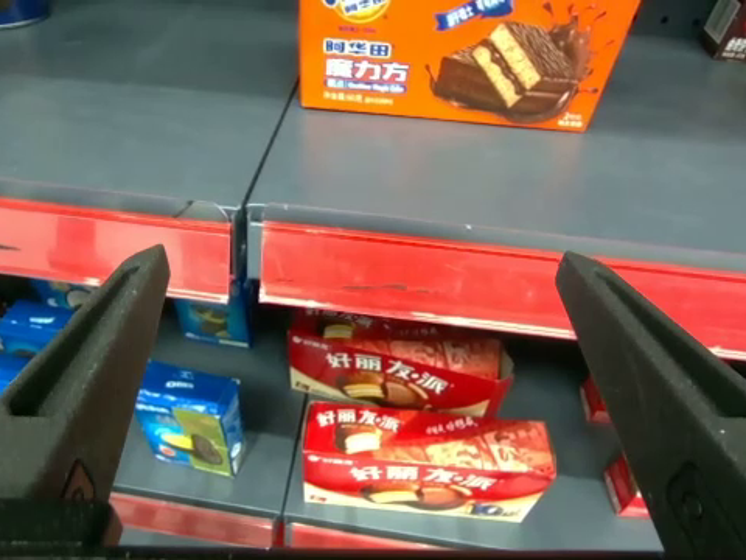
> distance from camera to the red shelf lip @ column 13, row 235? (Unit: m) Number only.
0.233
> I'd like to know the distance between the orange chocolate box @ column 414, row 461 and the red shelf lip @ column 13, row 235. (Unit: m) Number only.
0.341
